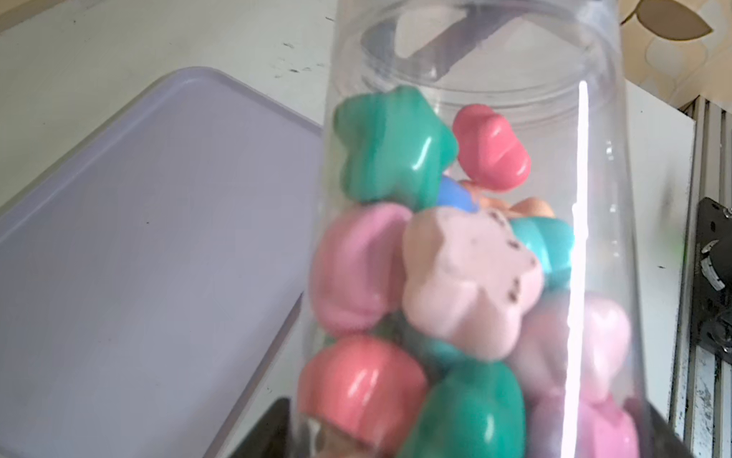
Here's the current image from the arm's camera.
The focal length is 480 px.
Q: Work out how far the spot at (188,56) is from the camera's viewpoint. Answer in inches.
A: Around 20.4 inches
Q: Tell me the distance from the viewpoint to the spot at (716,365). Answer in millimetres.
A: Around 453 millimetres
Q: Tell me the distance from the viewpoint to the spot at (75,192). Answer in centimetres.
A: Around 43.5 centimetres
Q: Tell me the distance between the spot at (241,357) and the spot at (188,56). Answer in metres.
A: Around 0.295 metres
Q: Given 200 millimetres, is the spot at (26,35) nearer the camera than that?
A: Nope
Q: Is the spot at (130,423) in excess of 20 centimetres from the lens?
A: Yep
